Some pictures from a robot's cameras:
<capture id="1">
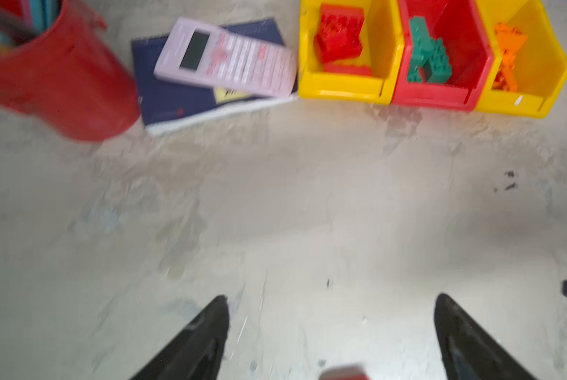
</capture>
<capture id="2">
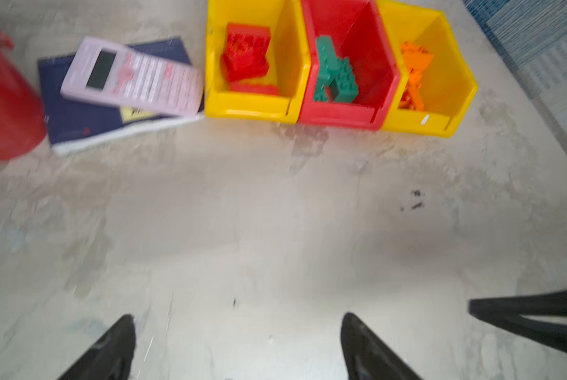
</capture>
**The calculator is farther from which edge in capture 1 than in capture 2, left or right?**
Left

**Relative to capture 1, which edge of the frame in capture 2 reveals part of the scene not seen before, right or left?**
Right

